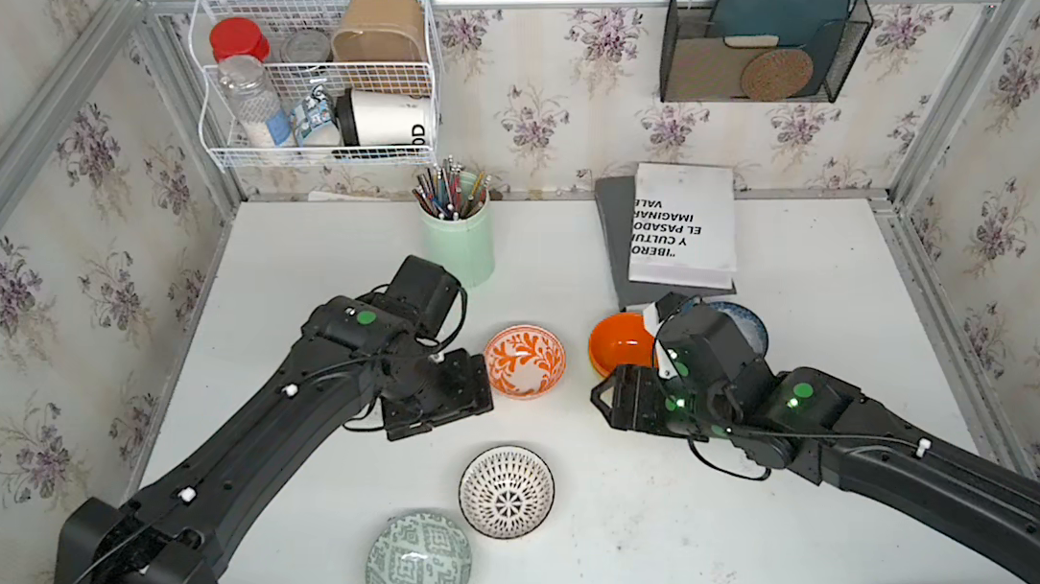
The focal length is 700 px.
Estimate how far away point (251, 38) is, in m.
0.93
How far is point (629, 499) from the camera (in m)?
0.89
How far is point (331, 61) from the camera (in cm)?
94.5
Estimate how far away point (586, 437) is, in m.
0.95
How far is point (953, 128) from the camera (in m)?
1.13
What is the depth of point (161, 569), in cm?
40.0
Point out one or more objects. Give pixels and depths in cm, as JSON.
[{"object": "brown white patterned bowl", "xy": [507, 492], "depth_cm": 87.7}, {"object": "pens in cup", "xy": [448, 190], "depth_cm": 104.2}, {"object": "white book black lettering", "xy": [682, 233], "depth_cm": 106.8}, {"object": "red lid jar", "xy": [232, 37], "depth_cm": 93.0}, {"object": "round cork coaster", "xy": [768, 75], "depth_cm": 99.0}, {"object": "white wire basket", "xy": [293, 80], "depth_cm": 95.5}]
